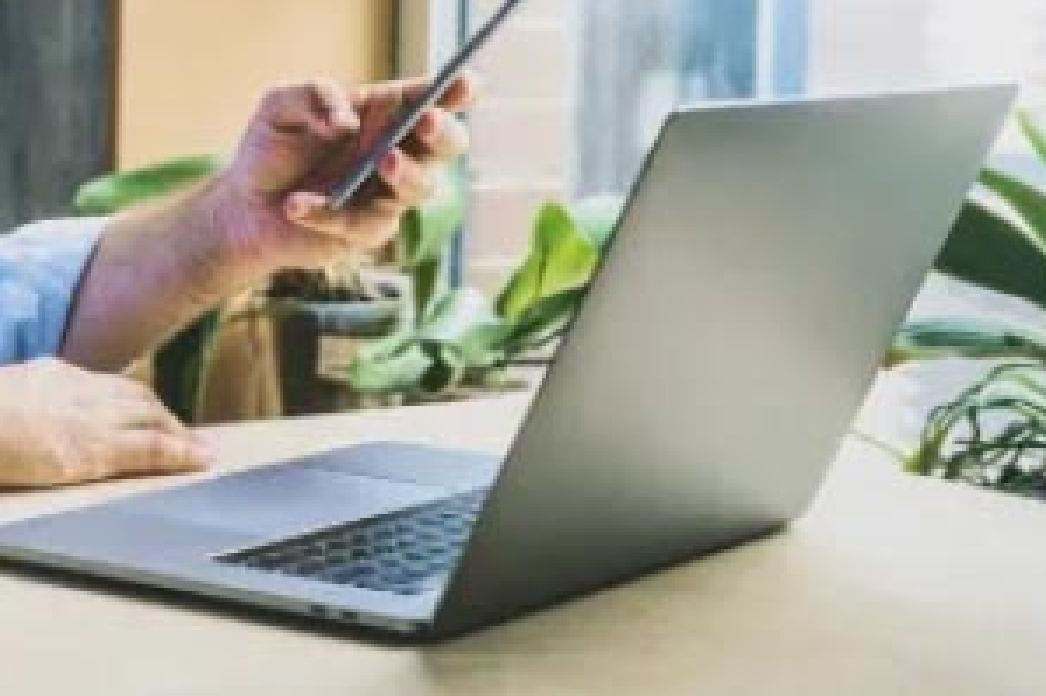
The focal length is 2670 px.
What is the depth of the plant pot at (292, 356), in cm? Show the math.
Edge pixels: (213, 334), (389, 329)
Physical size ≈ 16.3 cm
Size in pixels = √((389 - 213)² + (334 - 329)²) = 176 px
Distance from the camera = focal length · physical size / size in pixels = 2670 · 16.3 / 176 = 247.3 cm
